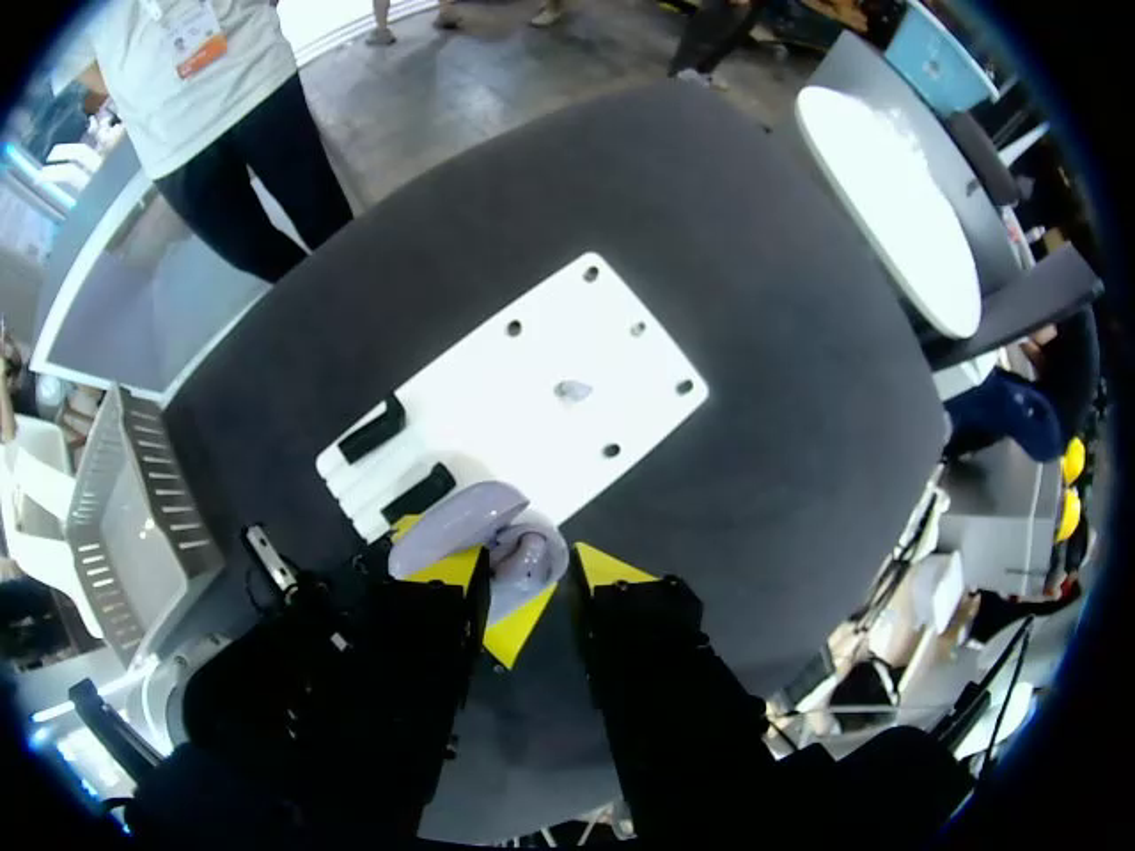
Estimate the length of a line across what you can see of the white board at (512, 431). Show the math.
Actual size ≈ 15.8 cm
Edge pixels: (451, 349), (574, 514)
Size in pixels = √((574 - 451)² + (514 - 349)²) = 206 px
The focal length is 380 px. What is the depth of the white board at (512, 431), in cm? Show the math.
Distance = focal length × actual size / size in pixels = 380 × 15.8 / 206 = 29.1 cm
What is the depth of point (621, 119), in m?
0.333
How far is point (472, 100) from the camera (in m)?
1.146
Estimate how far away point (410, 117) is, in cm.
112.6
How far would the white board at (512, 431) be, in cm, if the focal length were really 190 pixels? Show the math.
Distance = focal length × actual size / size in pixels = 190 × 15.8 / 206 = 14.6 cm
